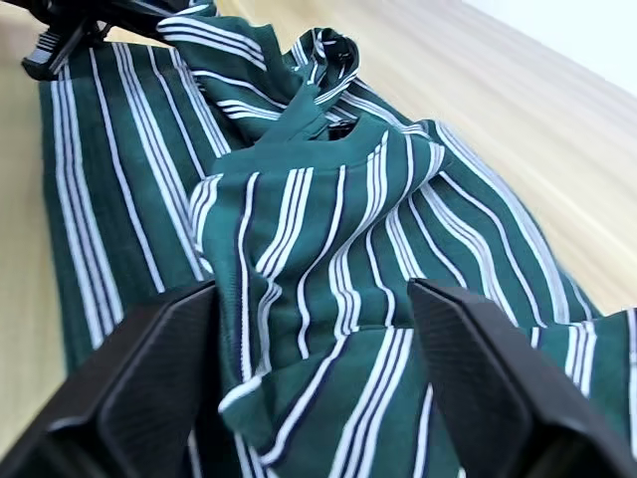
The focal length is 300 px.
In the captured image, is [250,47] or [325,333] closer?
[325,333]

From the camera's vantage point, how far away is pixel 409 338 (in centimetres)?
11.3

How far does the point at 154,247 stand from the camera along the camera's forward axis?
12.5 centimetres

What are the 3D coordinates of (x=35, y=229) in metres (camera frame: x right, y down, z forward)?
(-0.120, -0.012, 0.128)

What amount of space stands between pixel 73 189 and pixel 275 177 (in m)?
0.095

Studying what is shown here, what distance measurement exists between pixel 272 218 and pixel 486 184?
0.491 ft

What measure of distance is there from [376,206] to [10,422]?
156 mm

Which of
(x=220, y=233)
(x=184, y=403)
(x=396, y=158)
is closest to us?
(x=184, y=403)

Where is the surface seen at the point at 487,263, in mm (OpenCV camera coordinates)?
(93, 3, 165)

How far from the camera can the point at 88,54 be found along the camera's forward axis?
192mm

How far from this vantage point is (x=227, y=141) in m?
0.172

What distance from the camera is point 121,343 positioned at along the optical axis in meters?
0.061

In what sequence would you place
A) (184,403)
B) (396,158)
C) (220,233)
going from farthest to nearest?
(396,158), (220,233), (184,403)

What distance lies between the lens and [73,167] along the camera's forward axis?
14.5cm

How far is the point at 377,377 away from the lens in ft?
0.345

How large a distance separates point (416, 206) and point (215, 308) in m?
0.141

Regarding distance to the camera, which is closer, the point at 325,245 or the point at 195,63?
the point at 325,245

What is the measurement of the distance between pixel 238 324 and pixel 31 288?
0.091m

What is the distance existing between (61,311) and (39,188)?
6.8cm

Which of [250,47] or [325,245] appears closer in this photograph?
[325,245]

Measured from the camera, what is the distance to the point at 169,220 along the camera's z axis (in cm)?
13.3

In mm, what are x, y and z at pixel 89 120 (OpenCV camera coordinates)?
(-123, -74, 163)

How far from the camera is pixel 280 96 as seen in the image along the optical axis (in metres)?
0.191
